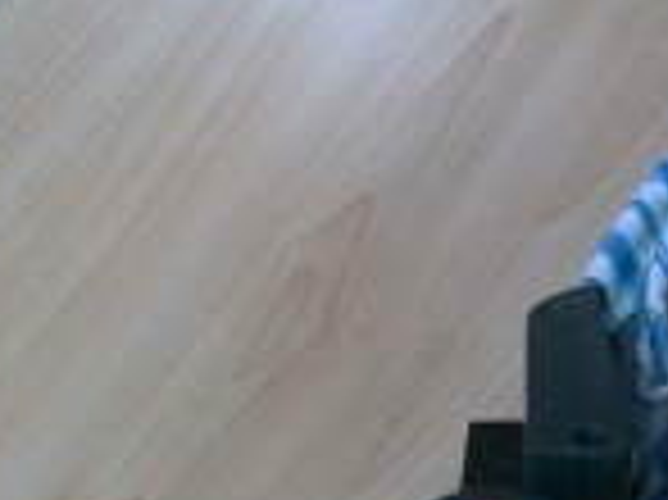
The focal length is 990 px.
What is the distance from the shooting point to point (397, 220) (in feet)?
0.889

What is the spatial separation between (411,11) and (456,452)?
143 mm

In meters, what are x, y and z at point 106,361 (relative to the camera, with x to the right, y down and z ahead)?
(-0.060, 0.031, 0.284)

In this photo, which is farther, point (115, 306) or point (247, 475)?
point (115, 306)

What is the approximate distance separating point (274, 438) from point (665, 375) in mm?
173

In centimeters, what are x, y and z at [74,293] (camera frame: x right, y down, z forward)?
(-7.1, 1.3, 30.0)

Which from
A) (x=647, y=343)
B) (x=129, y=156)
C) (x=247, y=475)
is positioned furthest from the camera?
(x=129, y=156)

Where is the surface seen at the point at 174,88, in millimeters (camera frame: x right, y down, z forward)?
(-47, -50, 328)

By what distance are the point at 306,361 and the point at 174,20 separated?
140 mm

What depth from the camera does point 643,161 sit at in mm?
251

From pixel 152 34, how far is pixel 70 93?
0.105 feet

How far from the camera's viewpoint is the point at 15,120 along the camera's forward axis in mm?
347

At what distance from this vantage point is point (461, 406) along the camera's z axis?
0.236 m

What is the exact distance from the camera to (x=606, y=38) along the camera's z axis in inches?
10.84

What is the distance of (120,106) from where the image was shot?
0.333 metres

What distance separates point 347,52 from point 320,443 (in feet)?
0.409

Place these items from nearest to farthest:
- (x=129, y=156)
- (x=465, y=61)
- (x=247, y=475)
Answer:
1. (x=247, y=475)
2. (x=465, y=61)
3. (x=129, y=156)

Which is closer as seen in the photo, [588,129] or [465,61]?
[588,129]

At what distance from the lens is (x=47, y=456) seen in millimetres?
275

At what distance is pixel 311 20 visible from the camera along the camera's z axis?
32.2 cm

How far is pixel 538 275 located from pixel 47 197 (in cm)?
15.8

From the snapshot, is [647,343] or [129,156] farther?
[129,156]

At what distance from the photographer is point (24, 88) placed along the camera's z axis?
1.158ft
